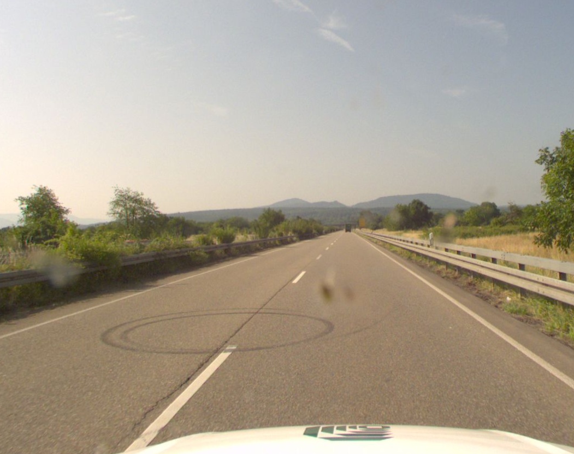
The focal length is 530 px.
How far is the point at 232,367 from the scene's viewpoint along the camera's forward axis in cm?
604

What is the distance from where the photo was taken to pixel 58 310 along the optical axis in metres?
11.2

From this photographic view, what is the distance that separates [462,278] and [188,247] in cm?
1250

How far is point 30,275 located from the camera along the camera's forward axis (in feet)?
39.1

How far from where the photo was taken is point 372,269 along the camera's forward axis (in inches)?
746

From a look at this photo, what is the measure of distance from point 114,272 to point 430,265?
11.4 metres

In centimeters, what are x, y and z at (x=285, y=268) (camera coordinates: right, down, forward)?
(6, 160, 2072)

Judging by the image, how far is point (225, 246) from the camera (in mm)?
30874

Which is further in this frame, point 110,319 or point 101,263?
point 101,263

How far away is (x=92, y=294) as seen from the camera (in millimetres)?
14475

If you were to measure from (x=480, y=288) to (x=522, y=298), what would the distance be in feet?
8.42

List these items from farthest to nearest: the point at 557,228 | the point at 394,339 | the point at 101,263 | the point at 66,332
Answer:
the point at 557,228, the point at 101,263, the point at 66,332, the point at 394,339

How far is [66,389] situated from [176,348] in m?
1.77

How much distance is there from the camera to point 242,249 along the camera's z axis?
118ft

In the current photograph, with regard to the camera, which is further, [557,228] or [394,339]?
[557,228]

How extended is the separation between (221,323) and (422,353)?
368cm

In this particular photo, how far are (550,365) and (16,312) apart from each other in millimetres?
10354

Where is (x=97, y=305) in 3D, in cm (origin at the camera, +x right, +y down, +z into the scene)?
(-388, 163, 1157)

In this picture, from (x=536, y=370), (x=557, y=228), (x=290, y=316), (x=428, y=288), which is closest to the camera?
(x=536, y=370)

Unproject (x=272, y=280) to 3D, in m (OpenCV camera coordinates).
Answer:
(-0.32, 1.58, 15.91)

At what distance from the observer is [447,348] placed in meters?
6.50

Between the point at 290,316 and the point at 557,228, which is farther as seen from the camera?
the point at 557,228

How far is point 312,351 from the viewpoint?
6606 millimetres
